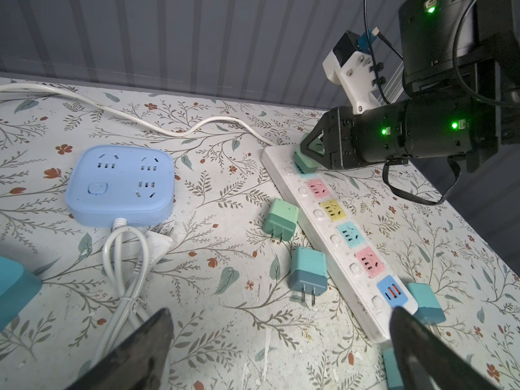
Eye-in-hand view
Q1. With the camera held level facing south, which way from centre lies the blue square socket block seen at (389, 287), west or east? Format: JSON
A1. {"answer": "west"}

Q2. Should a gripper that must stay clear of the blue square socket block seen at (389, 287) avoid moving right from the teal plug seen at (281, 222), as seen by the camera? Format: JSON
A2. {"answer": "yes"}

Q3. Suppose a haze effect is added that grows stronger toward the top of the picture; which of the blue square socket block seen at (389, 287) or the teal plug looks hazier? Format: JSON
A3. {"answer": "the teal plug"}

